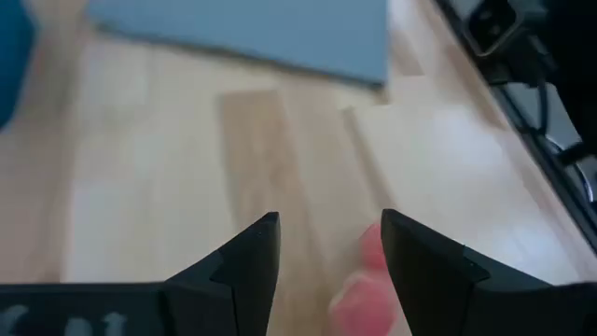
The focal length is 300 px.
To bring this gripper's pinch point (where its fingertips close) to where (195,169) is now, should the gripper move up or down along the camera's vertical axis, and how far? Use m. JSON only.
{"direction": "up", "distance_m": 0.020}

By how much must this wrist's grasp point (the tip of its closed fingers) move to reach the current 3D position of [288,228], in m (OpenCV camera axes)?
(-0.018, 0.015, 0.073)

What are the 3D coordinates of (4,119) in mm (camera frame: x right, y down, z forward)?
(-178, -31, 179)

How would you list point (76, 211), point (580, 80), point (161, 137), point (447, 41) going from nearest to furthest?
point (76, 211), point (161, 137), point (580, 80), point (447, 41)

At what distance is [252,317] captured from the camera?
71 millimetres

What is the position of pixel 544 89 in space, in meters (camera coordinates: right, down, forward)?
(0.197, -0.066, 0.242)

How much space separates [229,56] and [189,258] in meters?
0.15

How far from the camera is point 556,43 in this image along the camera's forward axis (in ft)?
0.75

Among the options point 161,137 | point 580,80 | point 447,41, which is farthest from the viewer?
point 447,41

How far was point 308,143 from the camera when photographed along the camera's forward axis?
0.693 ft

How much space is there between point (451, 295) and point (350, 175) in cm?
14.3

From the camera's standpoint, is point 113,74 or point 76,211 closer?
point 76,211

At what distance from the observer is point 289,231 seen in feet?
0.59

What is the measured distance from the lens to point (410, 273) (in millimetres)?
83

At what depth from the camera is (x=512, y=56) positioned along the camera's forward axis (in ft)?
0.82

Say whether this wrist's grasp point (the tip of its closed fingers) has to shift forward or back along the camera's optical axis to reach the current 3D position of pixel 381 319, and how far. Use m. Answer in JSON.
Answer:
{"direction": "forward", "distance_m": 0.040}

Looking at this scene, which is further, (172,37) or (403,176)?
(172,37)

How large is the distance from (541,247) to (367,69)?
0.18 m

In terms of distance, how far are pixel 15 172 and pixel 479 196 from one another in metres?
0.29

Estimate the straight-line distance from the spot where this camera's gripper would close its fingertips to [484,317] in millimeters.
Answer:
60

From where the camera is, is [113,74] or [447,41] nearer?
[113,74]

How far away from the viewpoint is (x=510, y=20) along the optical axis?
0.787ft

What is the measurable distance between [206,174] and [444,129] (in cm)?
18.1

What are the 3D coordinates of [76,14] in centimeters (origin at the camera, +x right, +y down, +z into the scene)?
(-17.6, -12.2, 23.3)

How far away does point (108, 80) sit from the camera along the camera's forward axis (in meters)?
0.21

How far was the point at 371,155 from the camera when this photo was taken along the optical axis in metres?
0.21

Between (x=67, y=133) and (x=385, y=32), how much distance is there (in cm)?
26.0
